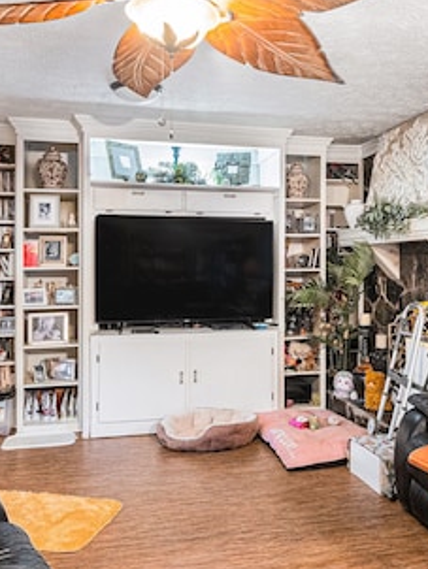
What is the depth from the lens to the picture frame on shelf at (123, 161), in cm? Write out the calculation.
Opposite edges: (123, 142), (124, 181)
Actual size across the view: about 32.8 cm
Size in pixels = sqrt((124 - 123)^2 + (181 - 142)^2) = 39 px
Focal length: about 620 px
Depth = focal length * actual size / size in pixels = 620 * 32.8 / 39 = 521.4 cm
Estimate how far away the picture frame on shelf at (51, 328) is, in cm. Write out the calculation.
Opposite edges: (26, 328), (69, 328)
Actual size across the view: about 37.1 cm
Size in pixels = 69 - 26 = 43 px
Depth = focal length * actual size / size in pixels = 620 * 37.1 / 43 = 534.9 cm
